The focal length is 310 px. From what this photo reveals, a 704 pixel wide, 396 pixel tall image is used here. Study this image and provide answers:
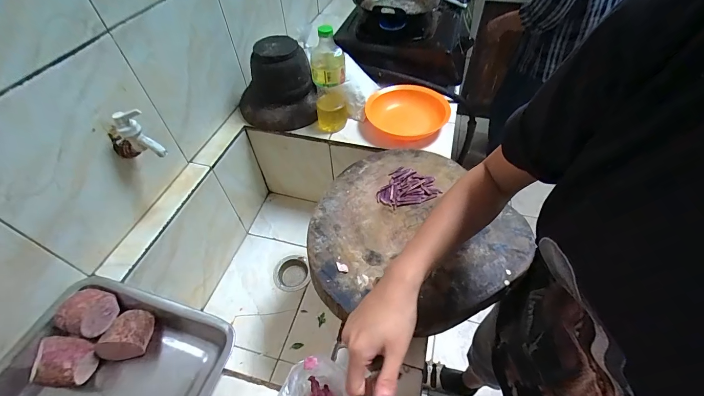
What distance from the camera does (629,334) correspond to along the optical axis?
1.432ft

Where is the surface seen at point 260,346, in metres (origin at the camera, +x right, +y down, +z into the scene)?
(-0.217, 0.353, 0.737)

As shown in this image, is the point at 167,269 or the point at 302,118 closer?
the point at 167,269

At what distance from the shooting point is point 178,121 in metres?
0.667

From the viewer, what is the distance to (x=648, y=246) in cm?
44.4

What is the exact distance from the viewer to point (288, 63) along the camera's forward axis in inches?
28.58

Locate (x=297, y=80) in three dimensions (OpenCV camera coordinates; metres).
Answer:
(-0.136, -0.294, 0.774)

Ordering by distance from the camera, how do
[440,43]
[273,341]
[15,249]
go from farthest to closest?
[440,43], [273,341], [15,249]

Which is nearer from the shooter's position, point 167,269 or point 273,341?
point 167,269

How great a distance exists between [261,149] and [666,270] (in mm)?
856

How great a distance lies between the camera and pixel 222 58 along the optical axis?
2.503 feet

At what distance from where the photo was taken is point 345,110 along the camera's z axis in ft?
2.556

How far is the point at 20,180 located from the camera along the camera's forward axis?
16.77 inches

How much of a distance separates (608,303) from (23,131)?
2.815 ft

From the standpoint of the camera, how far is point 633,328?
437 mm

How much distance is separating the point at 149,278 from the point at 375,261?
1.489 feet

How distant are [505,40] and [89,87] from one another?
132.4 centimetres

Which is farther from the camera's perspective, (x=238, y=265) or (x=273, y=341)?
(x=238, y=265)

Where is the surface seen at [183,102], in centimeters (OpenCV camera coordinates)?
(-36.6, -20.9, 67.6)

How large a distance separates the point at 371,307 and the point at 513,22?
1284 millimetres

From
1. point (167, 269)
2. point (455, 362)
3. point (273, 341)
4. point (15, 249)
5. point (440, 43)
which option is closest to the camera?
point (15, 249)

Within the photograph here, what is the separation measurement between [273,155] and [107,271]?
1.521ft

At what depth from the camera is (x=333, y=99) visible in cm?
78.4
